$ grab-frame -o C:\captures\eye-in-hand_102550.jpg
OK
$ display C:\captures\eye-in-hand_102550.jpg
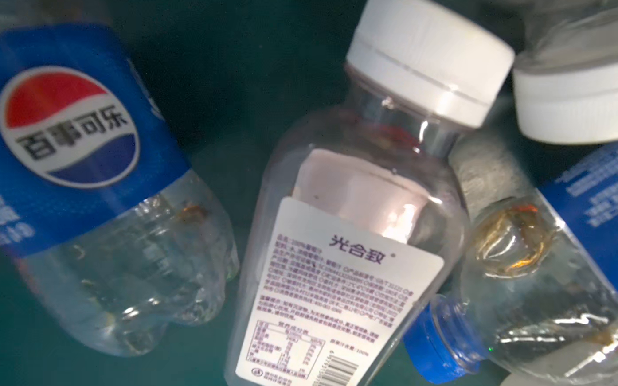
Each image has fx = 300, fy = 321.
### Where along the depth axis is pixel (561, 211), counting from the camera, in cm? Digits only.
8.2

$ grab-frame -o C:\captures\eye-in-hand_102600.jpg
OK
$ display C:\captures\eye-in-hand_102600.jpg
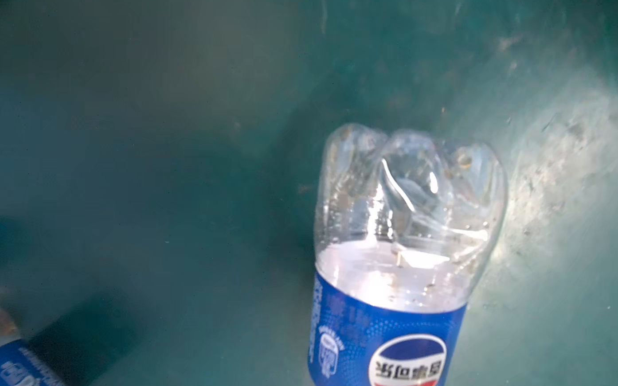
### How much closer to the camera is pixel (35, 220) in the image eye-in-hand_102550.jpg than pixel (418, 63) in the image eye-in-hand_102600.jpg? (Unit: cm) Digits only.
3.9

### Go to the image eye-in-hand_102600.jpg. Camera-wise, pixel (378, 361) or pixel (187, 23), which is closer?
pixel (378, 361)

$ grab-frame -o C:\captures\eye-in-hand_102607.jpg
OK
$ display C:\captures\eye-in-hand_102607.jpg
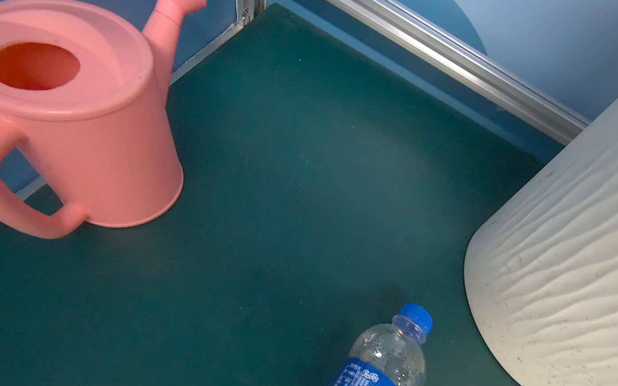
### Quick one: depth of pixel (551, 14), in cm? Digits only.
34.5

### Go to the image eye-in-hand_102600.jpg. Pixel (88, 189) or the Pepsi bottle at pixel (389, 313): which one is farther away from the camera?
pixel (88, 189)

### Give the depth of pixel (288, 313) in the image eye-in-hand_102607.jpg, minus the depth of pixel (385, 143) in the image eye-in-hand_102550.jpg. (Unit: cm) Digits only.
17.2

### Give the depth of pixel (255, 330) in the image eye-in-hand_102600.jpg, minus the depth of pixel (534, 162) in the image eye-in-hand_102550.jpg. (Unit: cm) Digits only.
5.0

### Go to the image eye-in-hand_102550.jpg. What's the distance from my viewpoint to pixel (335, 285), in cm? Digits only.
9.8

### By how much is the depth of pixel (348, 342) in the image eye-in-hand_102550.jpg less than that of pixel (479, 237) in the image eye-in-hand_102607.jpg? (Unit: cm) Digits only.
20.1

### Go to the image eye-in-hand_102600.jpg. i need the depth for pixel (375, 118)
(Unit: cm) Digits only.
13.2

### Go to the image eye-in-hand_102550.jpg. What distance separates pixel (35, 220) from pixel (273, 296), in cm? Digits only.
6.6

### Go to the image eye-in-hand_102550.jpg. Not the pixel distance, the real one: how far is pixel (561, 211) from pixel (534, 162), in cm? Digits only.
3.1

